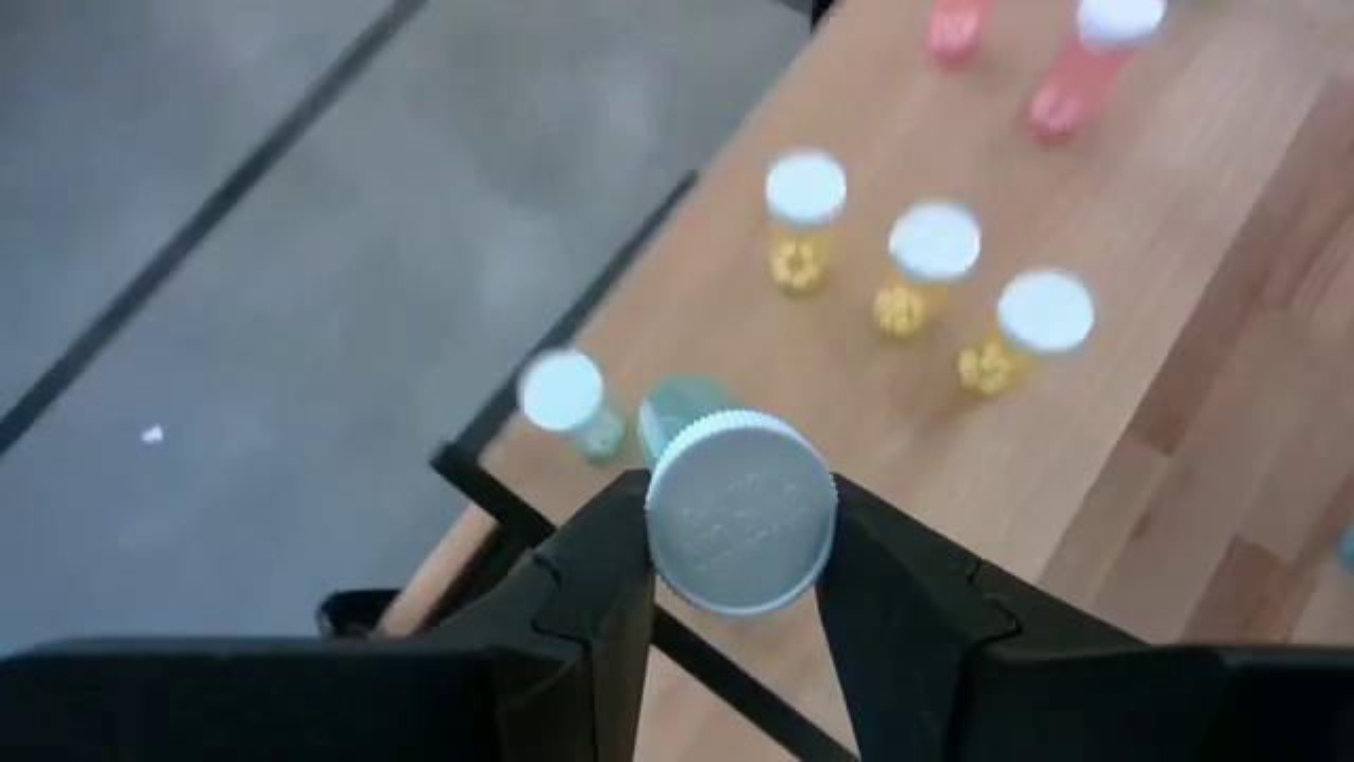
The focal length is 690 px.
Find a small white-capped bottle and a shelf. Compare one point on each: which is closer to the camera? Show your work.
Small white-capped bottle: at (739, 511), depth: about 8.9 cm
Shelf: at (1185, 403), depth: about 39.3 cm
Depths: 8.9 < 39.3
Answer: small white-capped bottle
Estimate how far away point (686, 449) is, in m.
0.089
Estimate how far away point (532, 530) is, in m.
0.262
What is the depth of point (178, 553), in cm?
126.7
